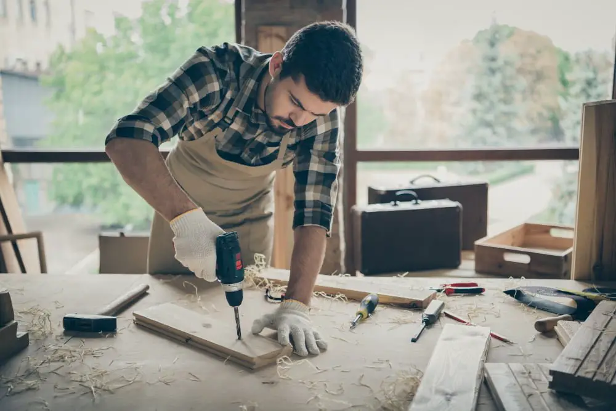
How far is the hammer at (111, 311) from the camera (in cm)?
159.2
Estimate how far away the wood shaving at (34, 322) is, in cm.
164.8
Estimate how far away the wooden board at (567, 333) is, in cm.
149.0
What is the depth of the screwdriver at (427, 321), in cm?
164.3
